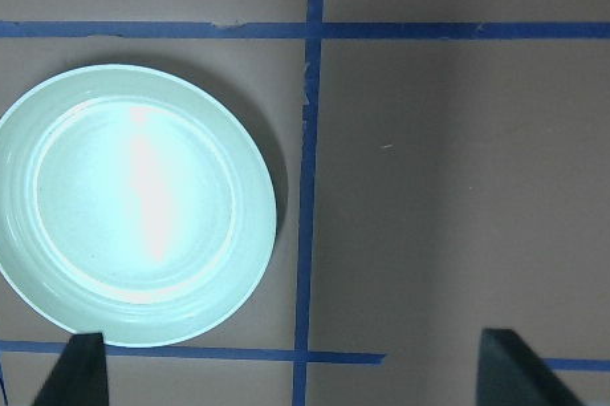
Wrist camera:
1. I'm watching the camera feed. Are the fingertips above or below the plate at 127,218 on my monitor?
below
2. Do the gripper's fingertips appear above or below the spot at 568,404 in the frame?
above
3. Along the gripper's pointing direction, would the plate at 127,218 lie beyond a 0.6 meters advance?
no
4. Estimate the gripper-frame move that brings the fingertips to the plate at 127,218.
left 0.099 meters, down 0.031 meters and forward 0.263 meters
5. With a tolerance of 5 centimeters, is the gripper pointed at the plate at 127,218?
no
